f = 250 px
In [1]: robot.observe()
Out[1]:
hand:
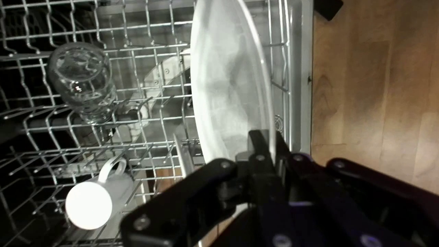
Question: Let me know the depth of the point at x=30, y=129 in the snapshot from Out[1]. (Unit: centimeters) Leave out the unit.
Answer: 48.3

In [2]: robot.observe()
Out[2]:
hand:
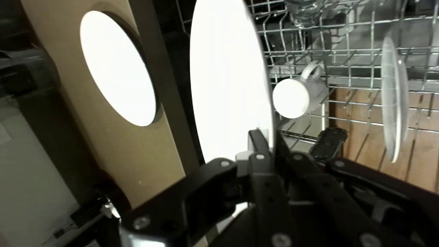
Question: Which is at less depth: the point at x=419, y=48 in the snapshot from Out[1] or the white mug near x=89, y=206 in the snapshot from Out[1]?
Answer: white mug near x=89, y=206 in the snapshot from Out[1]

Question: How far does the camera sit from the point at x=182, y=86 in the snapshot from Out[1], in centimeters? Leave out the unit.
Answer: 47.8

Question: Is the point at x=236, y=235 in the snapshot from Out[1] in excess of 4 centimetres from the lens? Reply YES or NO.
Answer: YES.

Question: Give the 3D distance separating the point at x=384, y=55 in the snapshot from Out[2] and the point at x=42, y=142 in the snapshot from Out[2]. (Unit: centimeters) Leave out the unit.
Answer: 95.2

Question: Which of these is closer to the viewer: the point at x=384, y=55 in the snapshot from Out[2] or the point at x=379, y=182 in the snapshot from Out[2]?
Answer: point at x=379, y=182 in the snapshot from Out[2]

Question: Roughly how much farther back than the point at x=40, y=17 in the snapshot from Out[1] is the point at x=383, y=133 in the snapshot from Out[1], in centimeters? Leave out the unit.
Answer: 60.9

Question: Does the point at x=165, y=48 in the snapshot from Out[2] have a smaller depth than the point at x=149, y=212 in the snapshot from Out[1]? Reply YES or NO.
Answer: NO.

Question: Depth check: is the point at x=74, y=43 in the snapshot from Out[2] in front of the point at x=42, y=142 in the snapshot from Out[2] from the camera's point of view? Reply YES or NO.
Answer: YES.

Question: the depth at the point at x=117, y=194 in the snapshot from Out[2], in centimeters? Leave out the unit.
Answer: 86.1

